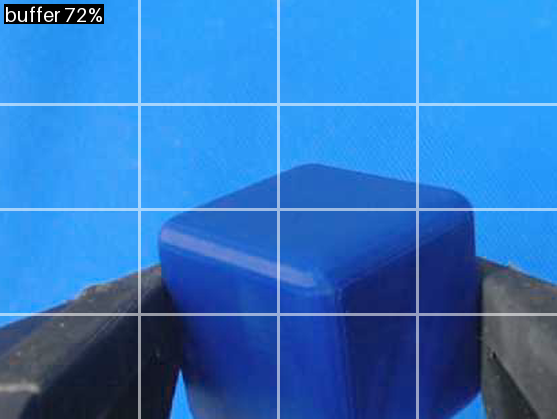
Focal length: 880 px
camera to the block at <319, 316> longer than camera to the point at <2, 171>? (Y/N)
N
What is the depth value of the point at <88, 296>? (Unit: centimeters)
13.1 cm
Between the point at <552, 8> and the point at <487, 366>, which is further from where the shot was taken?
The point at <552, 8>
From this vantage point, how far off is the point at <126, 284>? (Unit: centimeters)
13.6 cm
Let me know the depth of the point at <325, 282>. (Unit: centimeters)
10.8 cm
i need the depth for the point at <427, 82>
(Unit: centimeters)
26.3 cm
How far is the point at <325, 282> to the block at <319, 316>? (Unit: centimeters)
0.4 cm
